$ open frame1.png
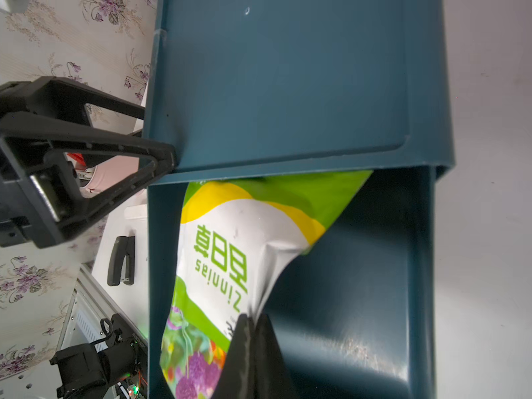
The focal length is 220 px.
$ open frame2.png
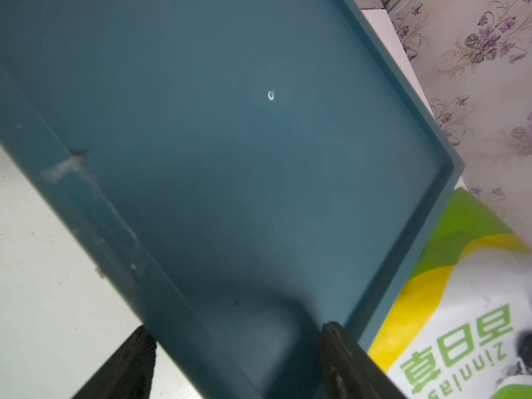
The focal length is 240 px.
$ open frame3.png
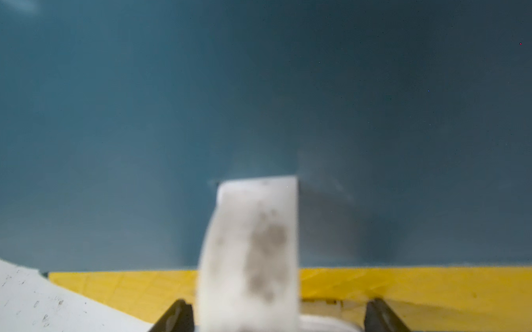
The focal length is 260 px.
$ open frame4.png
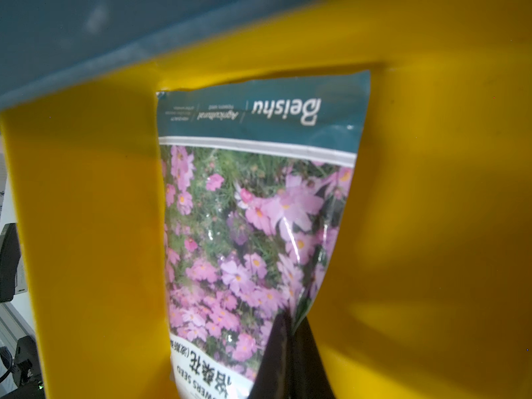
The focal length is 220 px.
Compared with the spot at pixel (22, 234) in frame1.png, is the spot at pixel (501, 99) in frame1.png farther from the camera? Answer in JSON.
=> {"estimate": true}
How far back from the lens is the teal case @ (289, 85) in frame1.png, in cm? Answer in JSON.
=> {"estimate_cm": 11.8}
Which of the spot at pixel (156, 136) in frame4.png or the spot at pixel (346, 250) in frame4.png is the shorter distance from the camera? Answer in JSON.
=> {"estimate": "spot at pixel (346, 250) in frame4.png"}
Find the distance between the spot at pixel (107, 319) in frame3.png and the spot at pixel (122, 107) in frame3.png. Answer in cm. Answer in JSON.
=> {"estimate_cm": 26.3}
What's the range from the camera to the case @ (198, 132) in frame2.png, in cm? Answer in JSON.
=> {"estimate_cm": 9.4}
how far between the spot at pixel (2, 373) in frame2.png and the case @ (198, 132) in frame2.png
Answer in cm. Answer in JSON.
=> {"estimate_cm": 29.0}
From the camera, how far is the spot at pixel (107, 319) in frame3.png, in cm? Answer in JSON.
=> {"estimate_cm": 23.5}
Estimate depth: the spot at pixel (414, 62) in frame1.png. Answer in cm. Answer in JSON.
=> {"estimate_cm": 8.9}
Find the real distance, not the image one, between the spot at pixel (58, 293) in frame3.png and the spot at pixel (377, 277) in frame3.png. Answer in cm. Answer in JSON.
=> {"estimate_cm": 30.9}
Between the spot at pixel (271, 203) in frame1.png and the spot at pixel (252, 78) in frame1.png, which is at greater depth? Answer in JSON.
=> {"estimate": "spot at pixel (252, 78) in frame1.png"}
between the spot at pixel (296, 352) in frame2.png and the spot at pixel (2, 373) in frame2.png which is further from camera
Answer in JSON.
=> {"estimate": "spot at pixel (2, 373) in frame2.png"}
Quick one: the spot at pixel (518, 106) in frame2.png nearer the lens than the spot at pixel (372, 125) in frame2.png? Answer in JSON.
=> {"estimate": false}
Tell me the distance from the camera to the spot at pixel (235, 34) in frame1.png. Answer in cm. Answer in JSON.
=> {"estimate_cm": 14.3}
